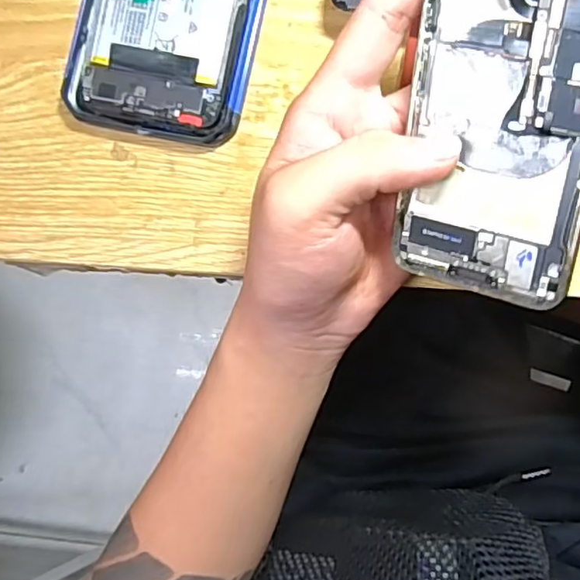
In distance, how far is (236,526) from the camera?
317 mm

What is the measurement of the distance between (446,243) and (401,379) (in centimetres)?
17.5

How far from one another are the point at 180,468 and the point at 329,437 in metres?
0.112

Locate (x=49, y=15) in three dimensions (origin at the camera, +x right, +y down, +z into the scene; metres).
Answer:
(-0.121, -0.146, 0.330)

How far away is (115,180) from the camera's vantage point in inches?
12.56

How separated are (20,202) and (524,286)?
256 mm

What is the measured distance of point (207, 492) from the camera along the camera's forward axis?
30.5 cm

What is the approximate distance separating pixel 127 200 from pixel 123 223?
0.012 meters

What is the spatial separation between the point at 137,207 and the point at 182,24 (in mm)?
92

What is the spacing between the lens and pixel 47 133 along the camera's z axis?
0.328 m

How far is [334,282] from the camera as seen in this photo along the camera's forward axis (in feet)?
0.743

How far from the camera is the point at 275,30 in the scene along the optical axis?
29.5 centimetres

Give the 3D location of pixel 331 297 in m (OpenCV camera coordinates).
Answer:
(0.019, 0.002, 0.235)

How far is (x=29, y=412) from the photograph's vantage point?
1200 mm

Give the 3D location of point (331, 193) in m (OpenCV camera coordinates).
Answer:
(0.016, -0.034, 0.201)

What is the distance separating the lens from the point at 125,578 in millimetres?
338

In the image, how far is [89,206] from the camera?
32.4 cm
